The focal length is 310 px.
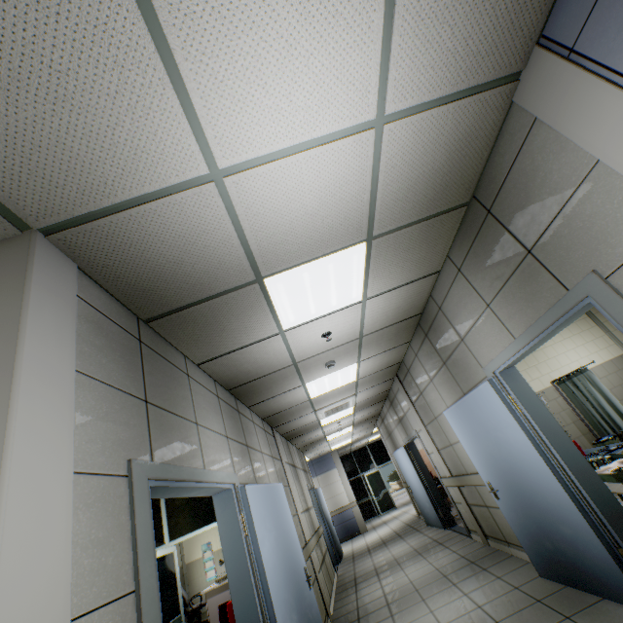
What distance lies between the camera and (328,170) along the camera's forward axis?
198 cm

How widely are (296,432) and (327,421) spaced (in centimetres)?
91

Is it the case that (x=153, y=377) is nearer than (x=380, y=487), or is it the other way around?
(x=153, y=377)

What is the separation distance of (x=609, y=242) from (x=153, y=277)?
2.88 m

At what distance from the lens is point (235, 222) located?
2053mm

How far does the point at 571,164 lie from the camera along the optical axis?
1.87 meters

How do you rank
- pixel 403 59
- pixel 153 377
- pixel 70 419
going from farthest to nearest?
pixel 153 377 > pixel 403 59 > pixel 70 419

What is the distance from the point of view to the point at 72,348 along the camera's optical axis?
1.56 meters

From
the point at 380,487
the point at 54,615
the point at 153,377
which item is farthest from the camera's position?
the point at 380,487

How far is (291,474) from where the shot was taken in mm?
7031

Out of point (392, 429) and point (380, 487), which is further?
point (380, 487)

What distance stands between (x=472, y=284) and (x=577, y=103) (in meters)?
1.75

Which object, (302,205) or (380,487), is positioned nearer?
(302,205)

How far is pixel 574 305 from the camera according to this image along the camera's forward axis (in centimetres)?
217

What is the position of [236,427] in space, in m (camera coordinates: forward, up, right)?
(4.00, -1.50, -0.97)

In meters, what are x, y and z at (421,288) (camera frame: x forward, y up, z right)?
(3.85, 0.28, 1.35)

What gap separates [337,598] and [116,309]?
7249 millimetres

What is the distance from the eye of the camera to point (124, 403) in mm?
1846

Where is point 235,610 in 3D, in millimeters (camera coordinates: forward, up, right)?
(2594, -2492, -636)

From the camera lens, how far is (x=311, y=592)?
12.0 feet

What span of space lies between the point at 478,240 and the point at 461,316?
1.04 m

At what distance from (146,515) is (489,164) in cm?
328

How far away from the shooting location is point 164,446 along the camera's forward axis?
83.4 inches
